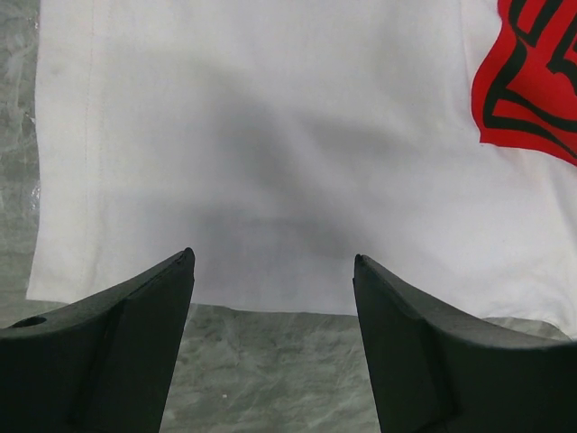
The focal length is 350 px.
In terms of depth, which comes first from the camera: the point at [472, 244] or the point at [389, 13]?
The point at [389, 13].
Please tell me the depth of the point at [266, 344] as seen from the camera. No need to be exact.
Roughly 0.21 m.
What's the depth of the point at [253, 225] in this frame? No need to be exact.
Roughly 0.19 m.
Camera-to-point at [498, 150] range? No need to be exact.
Roughly 0.21 m.
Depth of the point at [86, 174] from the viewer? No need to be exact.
Roughly 0.16 m.
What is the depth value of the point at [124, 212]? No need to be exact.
Roughly 0.17 m.
